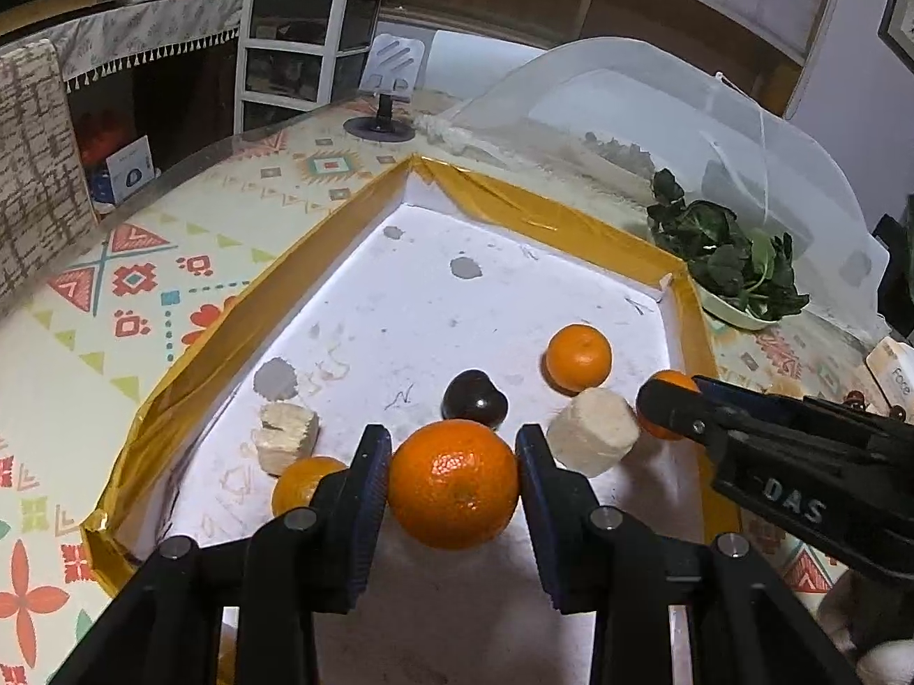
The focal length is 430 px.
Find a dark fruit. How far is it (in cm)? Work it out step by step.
Location: (472, 398)
Edges: (446, 391), (507, 404)
Apparent size = √((507 - 446)² + (404 - 391)²) = 62 px
Physical size ≈ 2.8 cm
Depth = focal length × physical size / apparent size = 430 × 2.8 / 62 = 19.4 cm
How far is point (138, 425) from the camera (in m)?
0.11
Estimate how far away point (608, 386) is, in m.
0.24
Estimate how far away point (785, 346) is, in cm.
35.0
